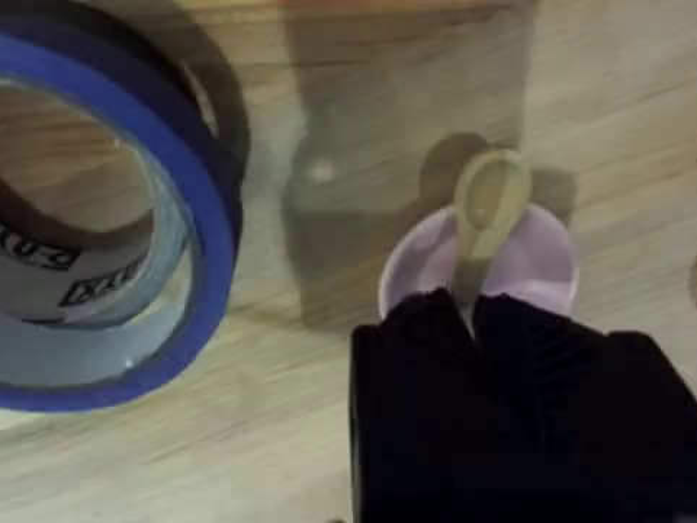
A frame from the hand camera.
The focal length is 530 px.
distance from the surface at (x=250, y=236) to the surface at (x=25, y=334) is roughly 8.2 centimeters
distance from the surface at (x=153, y=23) to the surface at (x=140, y=456) is roughly 19.3 centimeters
distance from the surface at (x=218, y=477) to the surface at (x=145, y=61) is roughly 19.7 centimeters
Between the surface at (x=153, y=23) and the surface at (x=218, y=477), the lens is nearest to the surface at (x=153, y=23).
From where the picture was taken, the surface at (x=145, y=61) is about 15.9 centimeters away.
In this image, the depth of the surface at (x=176, y=467) is roughly 25.7 centimeters.
Depth comparison of the surface at (x=140, y=456) and the surface at (x=25, y=334): the farther is the surface at (x=140, y=456).
